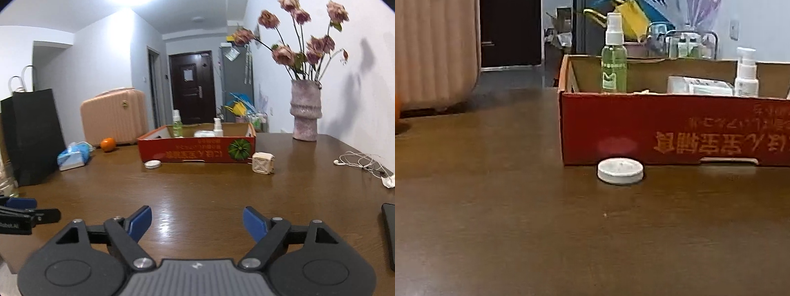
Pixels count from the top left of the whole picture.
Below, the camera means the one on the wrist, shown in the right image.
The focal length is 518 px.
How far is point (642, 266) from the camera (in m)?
0.333
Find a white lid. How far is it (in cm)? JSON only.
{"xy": [621, 170], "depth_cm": 45.3}
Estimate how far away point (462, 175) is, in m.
0.465
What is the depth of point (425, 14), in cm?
58.0
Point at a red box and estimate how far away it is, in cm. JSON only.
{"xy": [717, 128], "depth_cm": 47.4}
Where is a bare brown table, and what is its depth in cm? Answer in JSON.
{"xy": [621, 263], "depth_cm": 33.7}
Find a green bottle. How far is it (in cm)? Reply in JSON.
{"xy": [614, 55], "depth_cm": 61.2}
